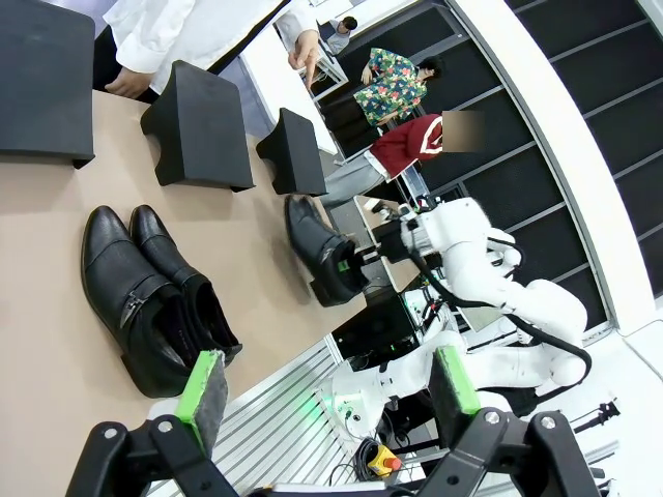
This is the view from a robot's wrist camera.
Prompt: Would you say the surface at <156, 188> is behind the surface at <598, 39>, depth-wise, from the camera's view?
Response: no

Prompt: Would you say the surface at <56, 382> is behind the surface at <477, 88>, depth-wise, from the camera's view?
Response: no

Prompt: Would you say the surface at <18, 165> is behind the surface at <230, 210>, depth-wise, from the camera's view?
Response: no

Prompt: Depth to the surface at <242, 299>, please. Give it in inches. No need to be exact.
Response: 27 inches

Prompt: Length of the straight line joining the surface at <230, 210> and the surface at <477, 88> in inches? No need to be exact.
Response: 178 inches

